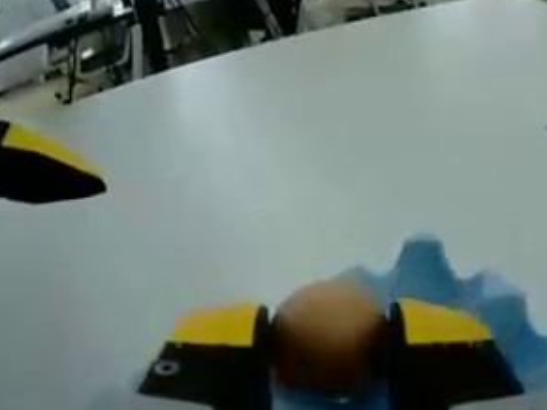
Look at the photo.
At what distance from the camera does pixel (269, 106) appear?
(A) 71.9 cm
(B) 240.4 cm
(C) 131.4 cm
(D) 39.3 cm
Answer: (D)
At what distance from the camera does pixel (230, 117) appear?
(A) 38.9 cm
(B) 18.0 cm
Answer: (A)
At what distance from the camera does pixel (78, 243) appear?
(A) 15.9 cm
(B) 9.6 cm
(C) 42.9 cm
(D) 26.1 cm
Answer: (D)
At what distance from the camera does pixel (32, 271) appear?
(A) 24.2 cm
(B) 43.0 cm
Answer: (A)
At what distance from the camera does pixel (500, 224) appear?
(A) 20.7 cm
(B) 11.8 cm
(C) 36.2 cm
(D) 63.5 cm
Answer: (A)
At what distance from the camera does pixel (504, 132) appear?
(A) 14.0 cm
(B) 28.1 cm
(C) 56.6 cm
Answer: (B)
